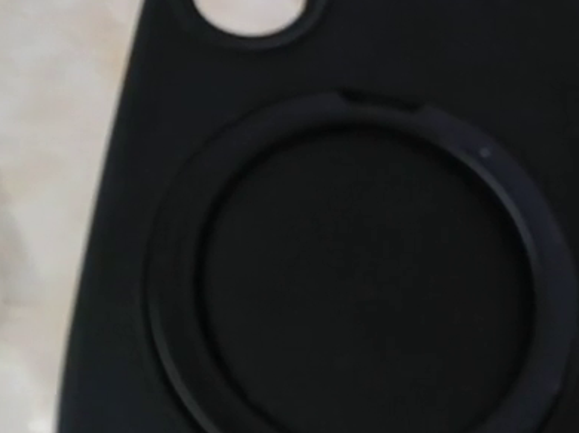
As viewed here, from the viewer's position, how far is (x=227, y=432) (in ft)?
0.282

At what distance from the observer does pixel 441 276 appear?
0.096m

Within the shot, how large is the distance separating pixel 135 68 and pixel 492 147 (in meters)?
0.052

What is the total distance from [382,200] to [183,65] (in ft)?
0.114

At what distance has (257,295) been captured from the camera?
9.4 cm

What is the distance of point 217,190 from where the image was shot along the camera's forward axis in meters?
0.098

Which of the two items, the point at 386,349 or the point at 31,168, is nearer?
the point at 386,349

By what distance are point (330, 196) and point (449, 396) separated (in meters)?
0.030

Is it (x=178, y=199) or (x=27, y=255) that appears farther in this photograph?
(x=27, y=255)

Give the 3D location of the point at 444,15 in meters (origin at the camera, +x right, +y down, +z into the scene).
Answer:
(0.024, -0.031, 0.112)

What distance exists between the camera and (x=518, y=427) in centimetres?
8.8

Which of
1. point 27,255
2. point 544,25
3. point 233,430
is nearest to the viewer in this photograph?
point 233,430

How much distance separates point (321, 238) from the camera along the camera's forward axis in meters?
0.097

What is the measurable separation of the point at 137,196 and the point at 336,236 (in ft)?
0.088

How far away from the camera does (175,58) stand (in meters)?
0.107

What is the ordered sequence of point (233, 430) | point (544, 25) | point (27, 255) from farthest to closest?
point (27, 255)
point (544, 25)
point (233, 430)

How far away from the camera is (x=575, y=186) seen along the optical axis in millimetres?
107

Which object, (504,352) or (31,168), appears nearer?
(504,352)

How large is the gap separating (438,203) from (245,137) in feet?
0.089

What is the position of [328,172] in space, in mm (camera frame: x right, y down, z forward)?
(5, -6, 100)

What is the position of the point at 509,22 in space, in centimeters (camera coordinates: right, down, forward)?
(3.5, -3.1, 11.5)

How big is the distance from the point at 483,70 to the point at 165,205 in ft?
0.167

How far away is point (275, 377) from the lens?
3.56 inches
